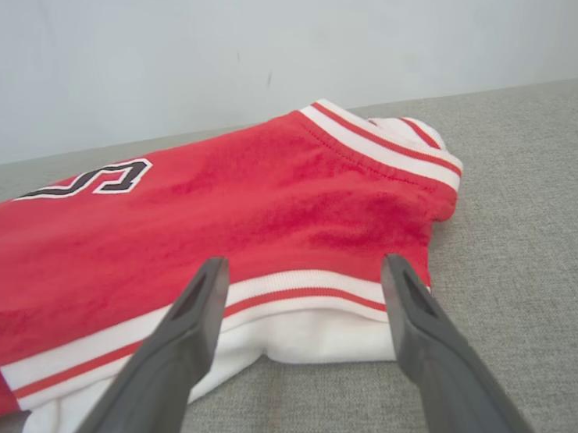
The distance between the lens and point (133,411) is 6.5 cm.
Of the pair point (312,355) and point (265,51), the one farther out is point (265,51).
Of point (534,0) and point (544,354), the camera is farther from point (534,0).
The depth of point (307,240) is 16.4 cm.
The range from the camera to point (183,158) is 19.7 cm.
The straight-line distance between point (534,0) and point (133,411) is 56.2 cm.
